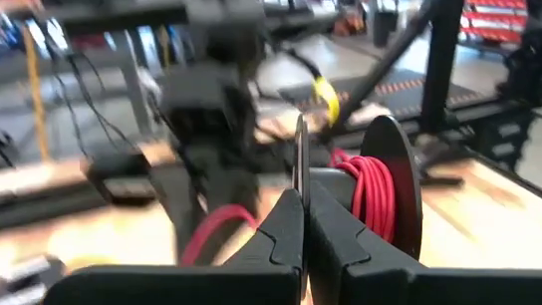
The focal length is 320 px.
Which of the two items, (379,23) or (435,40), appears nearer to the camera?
(435,40)

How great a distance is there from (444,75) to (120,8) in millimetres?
651

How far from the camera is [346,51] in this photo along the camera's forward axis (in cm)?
421.3

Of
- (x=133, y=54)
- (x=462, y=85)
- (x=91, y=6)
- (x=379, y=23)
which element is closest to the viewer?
(x=91, y=6)

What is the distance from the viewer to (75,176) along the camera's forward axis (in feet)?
1.724

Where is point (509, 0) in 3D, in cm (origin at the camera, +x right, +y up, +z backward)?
(240.1, 152.9, -316.3)

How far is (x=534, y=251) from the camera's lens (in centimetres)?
33.7

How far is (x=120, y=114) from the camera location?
2145mm

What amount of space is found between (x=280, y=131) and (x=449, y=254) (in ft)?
1.203

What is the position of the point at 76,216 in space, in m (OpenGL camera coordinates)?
(-0.268, -0.088, -0.444)

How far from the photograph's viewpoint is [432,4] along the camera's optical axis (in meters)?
0.464

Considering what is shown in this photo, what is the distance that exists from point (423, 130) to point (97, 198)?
21.00 inches

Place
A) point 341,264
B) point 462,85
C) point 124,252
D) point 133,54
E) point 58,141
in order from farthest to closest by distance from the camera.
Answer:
point 462,85, point 58,141, point 133,54, point 124,252, point 341,264

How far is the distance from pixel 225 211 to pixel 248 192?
0.071 ft

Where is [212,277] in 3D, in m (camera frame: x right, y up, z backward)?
(-0.006, -0.013, -0.034)

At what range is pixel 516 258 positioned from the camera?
1.088 feet

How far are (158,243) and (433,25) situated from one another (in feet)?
1.634

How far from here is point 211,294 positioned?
3.4 cm

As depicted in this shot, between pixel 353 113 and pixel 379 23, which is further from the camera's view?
pixel 379 23

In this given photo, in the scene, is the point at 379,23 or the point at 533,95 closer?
the point at 533,95

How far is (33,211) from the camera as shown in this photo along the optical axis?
0.434m

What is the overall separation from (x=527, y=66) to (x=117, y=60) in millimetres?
1801

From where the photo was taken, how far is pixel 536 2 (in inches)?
22.55
